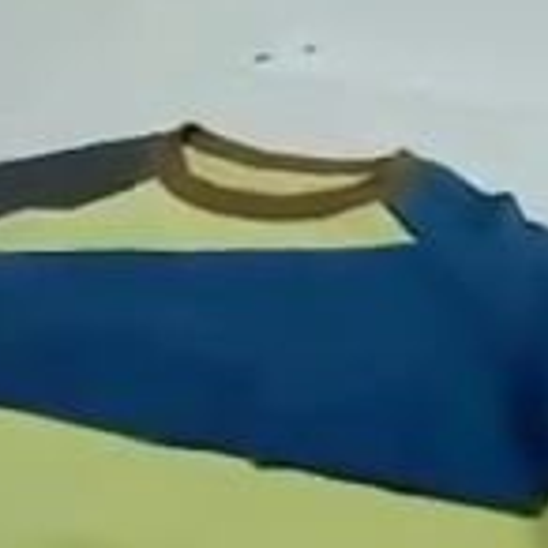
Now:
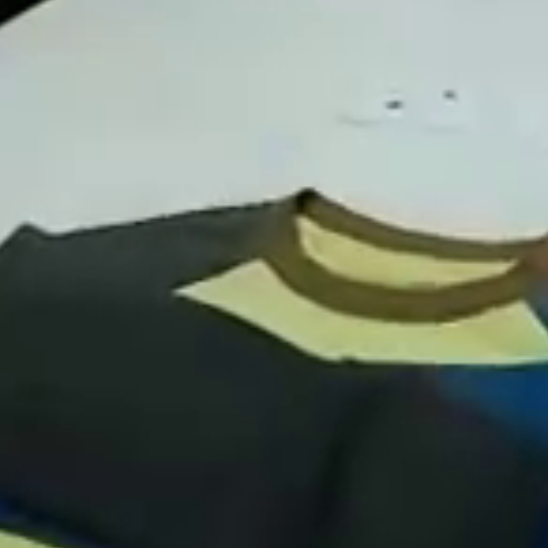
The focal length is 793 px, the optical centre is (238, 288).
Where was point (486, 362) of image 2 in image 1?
[348, 245]
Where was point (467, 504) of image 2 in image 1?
[342, 348]
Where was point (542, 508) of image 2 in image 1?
[403, 348]
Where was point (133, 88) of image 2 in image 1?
[25, 48]
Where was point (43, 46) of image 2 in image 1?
out of view
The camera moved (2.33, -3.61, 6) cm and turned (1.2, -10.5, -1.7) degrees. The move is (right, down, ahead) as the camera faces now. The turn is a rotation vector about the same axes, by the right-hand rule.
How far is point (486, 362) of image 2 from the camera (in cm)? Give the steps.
Same point in image 1: (348, 245)
Lens distortion: too large to triangulate
Depth by eye ≈ 28.3 cm
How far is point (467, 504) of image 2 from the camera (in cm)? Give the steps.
Same point in image 1: (342, 348)
Lens distortion: too large to triangulate
Depth by eye ≈ 23.5 cm
